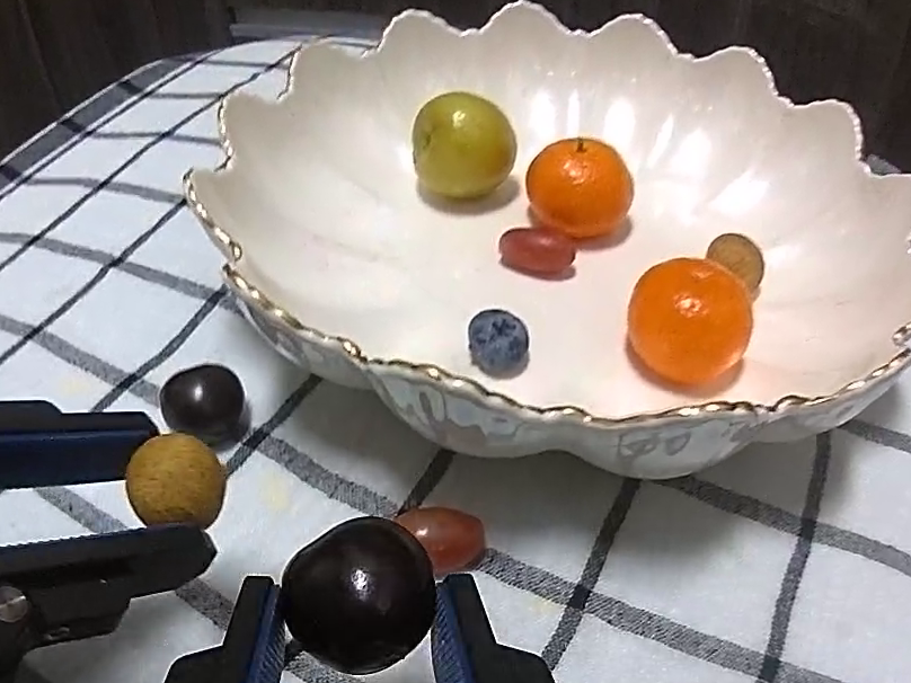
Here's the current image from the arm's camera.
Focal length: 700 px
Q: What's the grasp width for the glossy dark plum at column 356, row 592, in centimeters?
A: 2.7 centimeters
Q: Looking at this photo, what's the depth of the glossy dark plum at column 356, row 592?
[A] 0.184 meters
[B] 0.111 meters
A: B
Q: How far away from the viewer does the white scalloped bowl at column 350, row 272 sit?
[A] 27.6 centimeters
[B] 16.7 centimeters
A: A
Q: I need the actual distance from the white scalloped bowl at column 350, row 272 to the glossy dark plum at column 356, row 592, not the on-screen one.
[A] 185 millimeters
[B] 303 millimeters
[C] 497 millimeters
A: A
